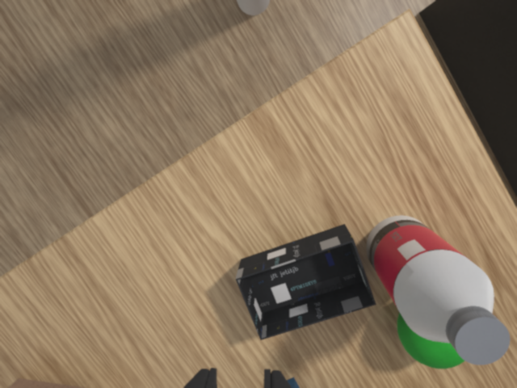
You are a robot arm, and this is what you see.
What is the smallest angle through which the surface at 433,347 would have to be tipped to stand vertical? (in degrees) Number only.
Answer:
67
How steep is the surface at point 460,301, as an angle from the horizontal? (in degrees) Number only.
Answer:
60
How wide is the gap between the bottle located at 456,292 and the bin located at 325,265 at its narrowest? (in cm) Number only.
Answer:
1
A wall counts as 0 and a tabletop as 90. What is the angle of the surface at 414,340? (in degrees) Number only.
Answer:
39
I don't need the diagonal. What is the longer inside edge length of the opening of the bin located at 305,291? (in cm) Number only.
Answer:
10
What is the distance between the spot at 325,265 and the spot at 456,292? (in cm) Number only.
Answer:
15
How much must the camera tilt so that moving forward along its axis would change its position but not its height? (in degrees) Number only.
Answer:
78
